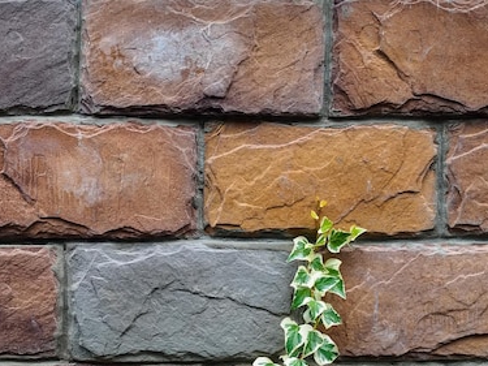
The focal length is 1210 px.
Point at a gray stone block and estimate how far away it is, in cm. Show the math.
Position in the image: (177, 302)
Edge pixels: (70, 302), (289, 300)
Size in the image = √((289 − 70)² + (302 − 300)²) = 219 px
Actual size ≈ 20.6 cm
Depth = focal length × actual size / size in the image = 1210 × 20.6 / 219 = 113.8 cm
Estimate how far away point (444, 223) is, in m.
1.15
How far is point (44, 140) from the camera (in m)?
1.14
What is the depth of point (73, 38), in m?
1.14
